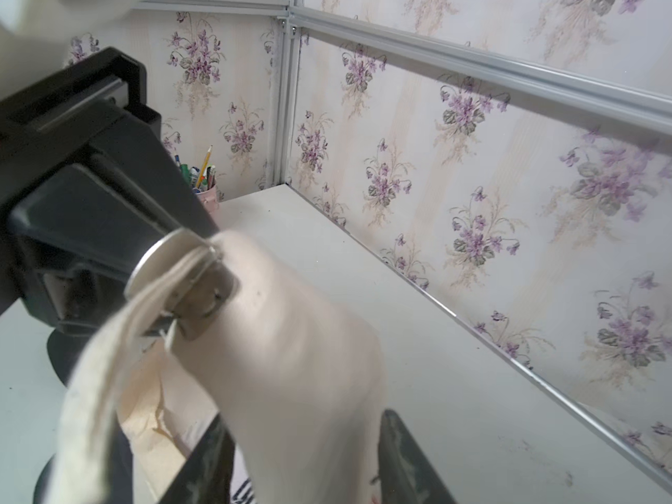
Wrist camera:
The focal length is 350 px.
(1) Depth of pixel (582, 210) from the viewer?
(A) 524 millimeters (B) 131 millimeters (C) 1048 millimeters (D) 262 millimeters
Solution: A
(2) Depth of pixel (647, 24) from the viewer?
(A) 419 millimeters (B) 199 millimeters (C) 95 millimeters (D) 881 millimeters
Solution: A
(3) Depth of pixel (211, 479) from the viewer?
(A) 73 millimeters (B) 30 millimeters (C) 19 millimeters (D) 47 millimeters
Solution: A
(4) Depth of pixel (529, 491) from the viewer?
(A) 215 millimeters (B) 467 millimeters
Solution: B
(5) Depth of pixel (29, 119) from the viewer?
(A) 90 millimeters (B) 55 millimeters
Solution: A
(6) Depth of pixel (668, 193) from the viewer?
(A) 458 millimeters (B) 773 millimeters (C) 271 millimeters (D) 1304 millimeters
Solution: A
